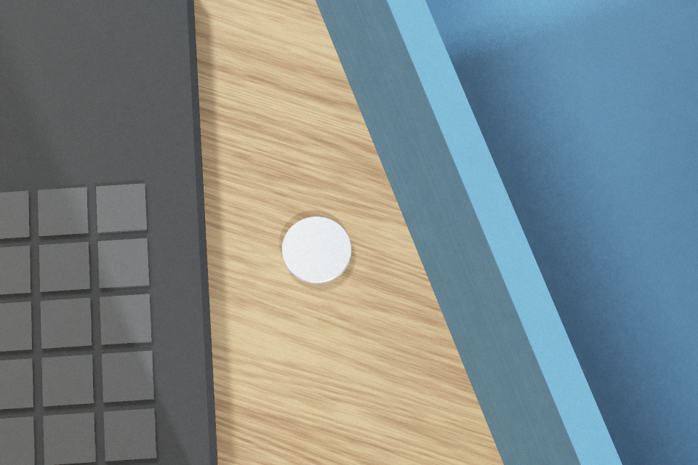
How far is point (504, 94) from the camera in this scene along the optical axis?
71.9cm

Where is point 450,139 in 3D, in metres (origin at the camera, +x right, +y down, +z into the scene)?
(0.028, -0.026, 0.587)

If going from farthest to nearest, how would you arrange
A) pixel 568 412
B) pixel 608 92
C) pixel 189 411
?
pixel 608 92 > pixel 189 411 > pixel 568 412

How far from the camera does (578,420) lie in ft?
1.842

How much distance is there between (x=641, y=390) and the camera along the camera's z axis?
685 mm

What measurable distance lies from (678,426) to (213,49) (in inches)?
7.93

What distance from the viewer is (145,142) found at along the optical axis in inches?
27.65

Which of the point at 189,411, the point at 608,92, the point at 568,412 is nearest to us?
the point at 568,412

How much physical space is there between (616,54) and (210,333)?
0.553 feet

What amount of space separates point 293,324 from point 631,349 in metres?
0.110

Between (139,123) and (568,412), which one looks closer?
(568,412)

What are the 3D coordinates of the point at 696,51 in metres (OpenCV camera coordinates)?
(0.118, -0.062, 0.725)

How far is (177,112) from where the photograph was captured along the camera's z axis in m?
0.706

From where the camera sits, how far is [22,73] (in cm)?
71.0

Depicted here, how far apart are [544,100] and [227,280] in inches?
4.85

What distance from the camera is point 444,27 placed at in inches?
28.61

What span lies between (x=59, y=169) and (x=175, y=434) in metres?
0.098

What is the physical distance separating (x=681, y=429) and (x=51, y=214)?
0.704 feet

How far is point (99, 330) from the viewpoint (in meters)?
0.681

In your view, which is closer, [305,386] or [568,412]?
[568,412]

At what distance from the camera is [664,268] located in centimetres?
69.9

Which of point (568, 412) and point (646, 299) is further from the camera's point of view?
point (646, 299)

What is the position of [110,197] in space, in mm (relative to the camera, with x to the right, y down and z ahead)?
(-78, -11, 695)
